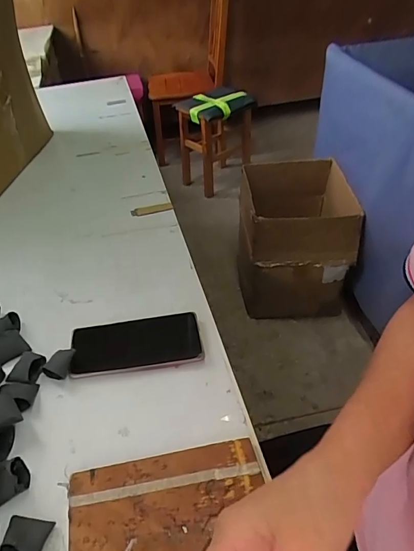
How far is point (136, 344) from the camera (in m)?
0.502
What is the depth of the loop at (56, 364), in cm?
48.8
